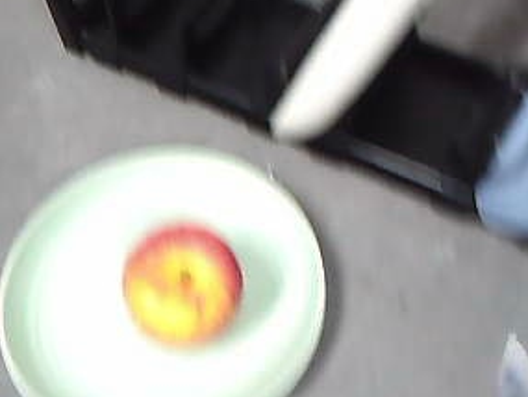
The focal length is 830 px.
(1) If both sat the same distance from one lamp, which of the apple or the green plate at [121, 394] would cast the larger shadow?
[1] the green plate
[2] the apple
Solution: 1
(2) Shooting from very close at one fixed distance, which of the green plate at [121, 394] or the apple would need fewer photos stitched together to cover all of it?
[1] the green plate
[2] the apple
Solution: 2
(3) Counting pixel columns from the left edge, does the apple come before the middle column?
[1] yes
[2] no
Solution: 1
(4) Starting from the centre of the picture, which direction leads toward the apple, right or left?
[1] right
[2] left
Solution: 2
